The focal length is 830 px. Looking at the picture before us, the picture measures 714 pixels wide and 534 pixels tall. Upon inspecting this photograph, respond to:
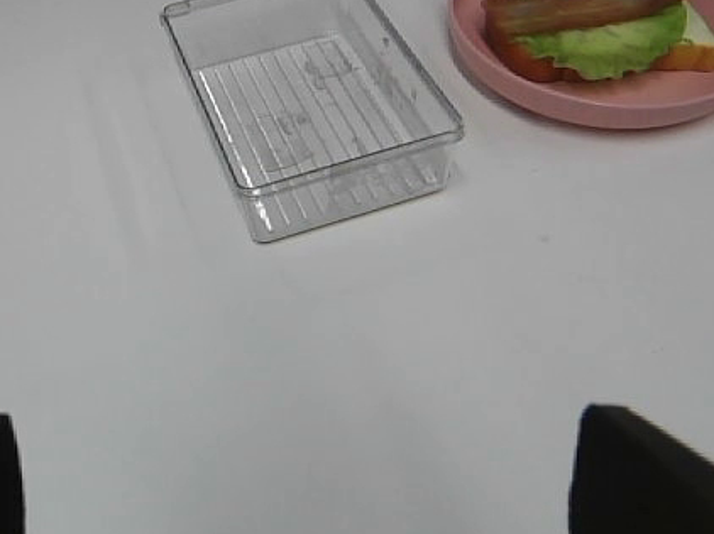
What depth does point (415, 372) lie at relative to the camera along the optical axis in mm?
419

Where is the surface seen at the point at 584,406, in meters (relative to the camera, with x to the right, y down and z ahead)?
(0.107, 0.066, 0.408)

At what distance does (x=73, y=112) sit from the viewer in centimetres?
54.7

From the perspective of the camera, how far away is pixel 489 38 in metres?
0.569

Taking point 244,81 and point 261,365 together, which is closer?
point 261,365

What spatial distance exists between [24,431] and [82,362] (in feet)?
0.145

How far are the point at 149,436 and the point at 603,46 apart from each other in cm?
36.9

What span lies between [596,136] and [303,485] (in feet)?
0.952

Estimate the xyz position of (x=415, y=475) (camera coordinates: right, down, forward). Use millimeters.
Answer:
(26, 94, 383)

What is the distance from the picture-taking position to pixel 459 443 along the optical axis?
0.394 m

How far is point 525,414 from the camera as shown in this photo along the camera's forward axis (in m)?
0.404

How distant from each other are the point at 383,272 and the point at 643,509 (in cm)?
35.8

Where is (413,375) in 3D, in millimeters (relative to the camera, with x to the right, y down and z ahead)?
(28, 54, 417)

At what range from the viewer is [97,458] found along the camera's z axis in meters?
0.387

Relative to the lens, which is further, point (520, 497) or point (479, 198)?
point (479, 198)

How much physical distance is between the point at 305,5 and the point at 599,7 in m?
0.194

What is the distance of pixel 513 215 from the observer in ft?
1.599

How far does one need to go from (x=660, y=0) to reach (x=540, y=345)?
0.876 ft

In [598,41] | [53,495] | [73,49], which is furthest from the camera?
[73,49]

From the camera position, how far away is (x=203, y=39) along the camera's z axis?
22.25 inches

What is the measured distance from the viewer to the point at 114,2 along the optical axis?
0.630 m

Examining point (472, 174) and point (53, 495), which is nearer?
point (53, 495)

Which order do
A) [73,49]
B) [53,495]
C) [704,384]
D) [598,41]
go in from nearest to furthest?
[53,495] → [704,384] → [598,41] → [73,49]
